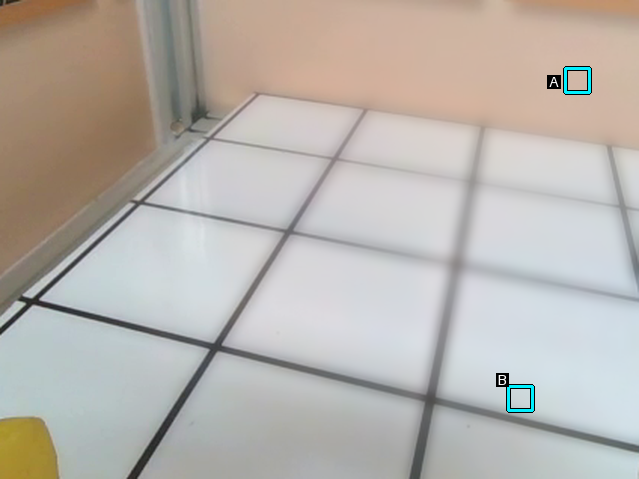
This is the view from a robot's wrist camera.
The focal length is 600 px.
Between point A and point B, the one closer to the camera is point B.
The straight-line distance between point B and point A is 11.6 in.
